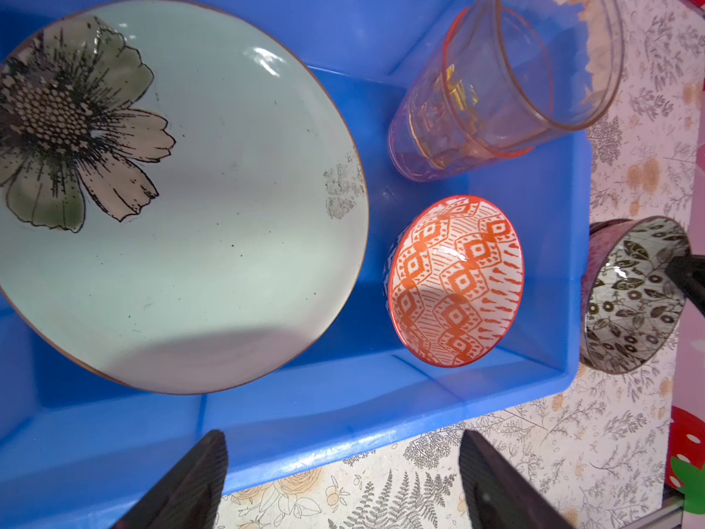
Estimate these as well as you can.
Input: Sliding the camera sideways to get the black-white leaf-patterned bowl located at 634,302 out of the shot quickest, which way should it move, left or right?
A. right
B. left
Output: B
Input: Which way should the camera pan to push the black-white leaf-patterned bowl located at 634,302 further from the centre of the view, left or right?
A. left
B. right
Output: A
